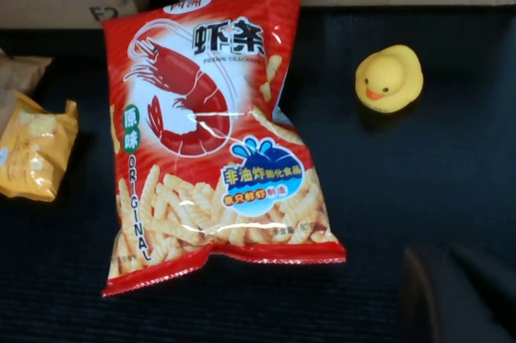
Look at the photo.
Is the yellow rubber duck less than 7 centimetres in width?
Yes
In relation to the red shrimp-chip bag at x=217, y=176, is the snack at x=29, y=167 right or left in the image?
Left
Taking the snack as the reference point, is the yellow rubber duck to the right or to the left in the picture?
Right
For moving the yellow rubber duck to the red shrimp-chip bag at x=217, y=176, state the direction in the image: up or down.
Down
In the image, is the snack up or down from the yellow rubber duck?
Down
